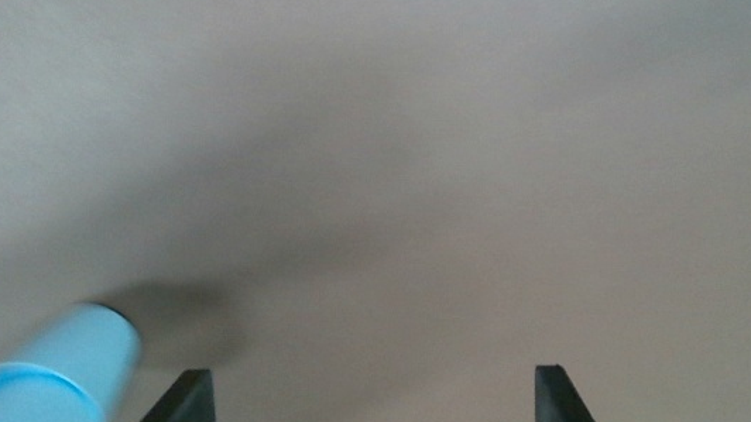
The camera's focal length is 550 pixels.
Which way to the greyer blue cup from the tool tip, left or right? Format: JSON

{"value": "left"}

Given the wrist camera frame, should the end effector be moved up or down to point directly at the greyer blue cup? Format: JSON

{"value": "down"}

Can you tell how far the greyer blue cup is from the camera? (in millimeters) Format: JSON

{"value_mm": 303}

